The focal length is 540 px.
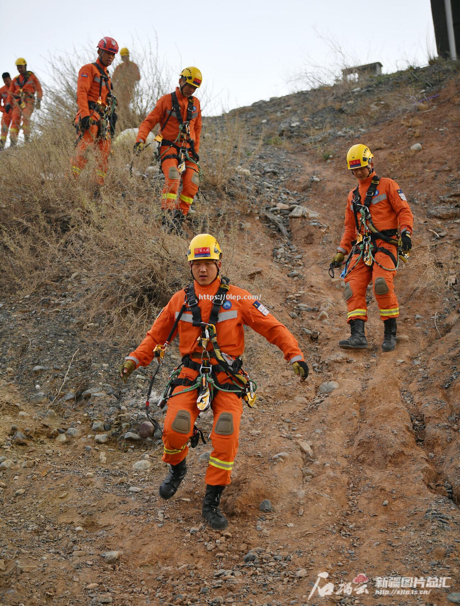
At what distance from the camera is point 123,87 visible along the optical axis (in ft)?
34.9

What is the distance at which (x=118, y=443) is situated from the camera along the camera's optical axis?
16.3 ft

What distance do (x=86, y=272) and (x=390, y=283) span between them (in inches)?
147

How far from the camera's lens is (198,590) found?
3.26 meters

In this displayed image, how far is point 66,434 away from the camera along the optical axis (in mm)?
5016

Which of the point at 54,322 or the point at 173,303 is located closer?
the point at 173,303

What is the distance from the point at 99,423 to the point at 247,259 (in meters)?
2.90

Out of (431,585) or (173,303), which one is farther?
(173,303)

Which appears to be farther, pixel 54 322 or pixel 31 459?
pixel 54 322

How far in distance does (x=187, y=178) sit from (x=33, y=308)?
8.62 ft

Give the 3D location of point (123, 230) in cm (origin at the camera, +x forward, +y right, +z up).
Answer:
(654, -129, 89)

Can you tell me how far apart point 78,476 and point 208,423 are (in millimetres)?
1302

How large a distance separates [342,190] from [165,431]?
6870 mm

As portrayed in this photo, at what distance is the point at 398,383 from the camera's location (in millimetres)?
5289

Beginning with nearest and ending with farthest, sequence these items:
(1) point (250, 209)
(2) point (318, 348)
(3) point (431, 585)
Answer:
(3) point (431, 585)
(2) point (318, 348)
(1) point (250, 209)

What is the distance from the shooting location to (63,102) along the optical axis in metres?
10.2

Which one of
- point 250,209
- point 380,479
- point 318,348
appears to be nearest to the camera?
point 380,479

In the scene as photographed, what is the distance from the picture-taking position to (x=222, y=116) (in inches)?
593

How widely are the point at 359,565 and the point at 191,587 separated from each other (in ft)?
3.38

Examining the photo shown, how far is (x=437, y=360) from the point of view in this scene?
5344mm

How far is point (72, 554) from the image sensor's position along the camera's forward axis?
11.8 feet

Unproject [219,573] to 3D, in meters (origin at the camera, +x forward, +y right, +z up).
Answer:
(3.37, -0.07, -1.70)

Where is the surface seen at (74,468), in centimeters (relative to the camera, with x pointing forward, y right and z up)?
(459, -133, -142)
